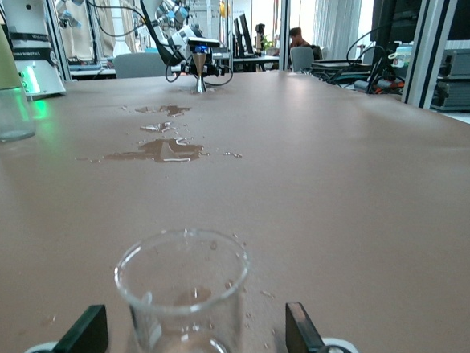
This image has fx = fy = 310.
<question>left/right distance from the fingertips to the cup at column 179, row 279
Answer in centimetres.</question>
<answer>1.4 centimetres left</answer>
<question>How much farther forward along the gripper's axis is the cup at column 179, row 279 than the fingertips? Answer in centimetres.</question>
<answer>about 4.0 centimetres</answer>
